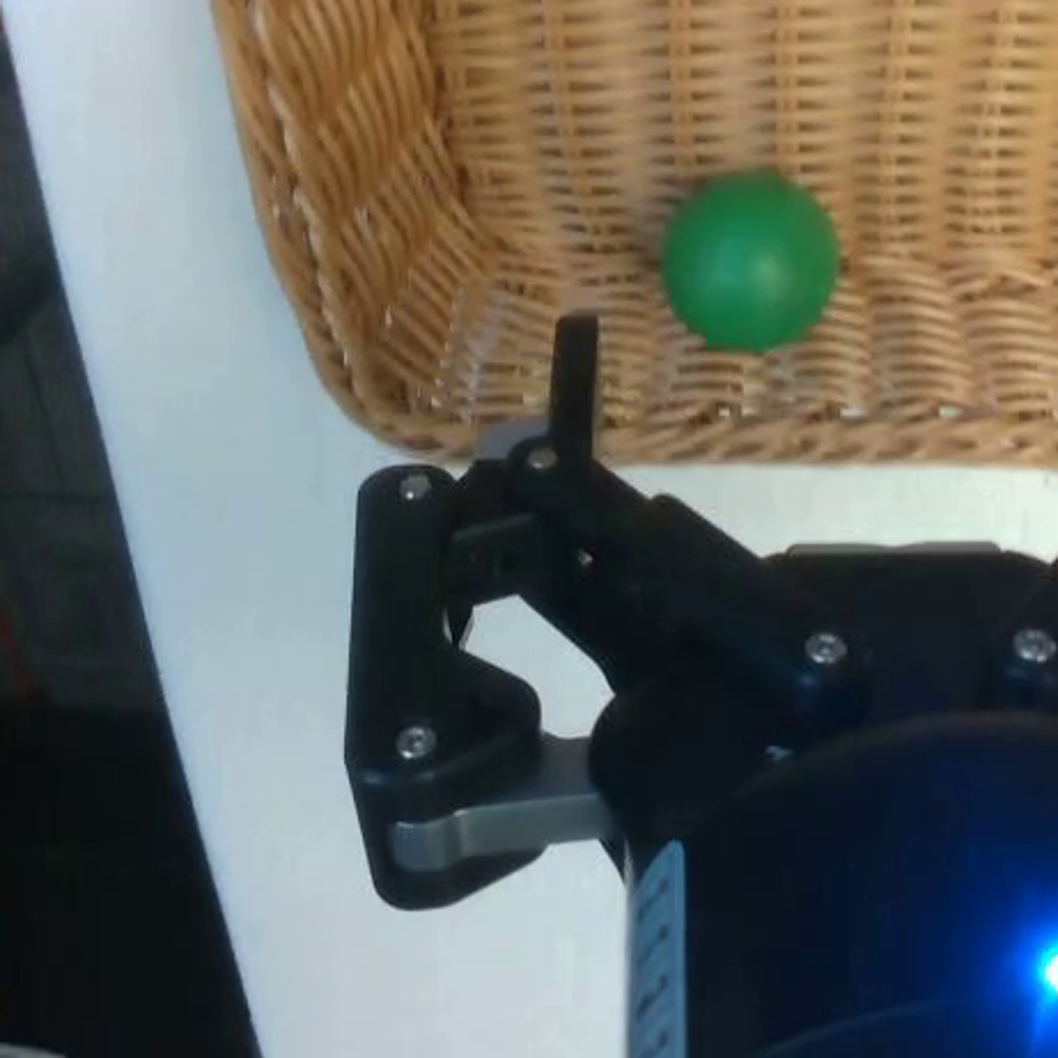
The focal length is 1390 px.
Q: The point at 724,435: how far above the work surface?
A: around 6.0 centimetres
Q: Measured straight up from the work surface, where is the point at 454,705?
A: around 24.0 centimetres
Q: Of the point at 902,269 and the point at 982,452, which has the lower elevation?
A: the point at 902,269
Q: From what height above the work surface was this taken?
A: around 34.7 centimetres
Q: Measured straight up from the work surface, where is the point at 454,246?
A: around 1.8 centimetres
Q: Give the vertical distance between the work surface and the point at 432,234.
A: around 2.1 centimetres
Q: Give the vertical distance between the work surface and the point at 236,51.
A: around 6.6 centimetres
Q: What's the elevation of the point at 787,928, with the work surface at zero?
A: around 27.8 centimetres
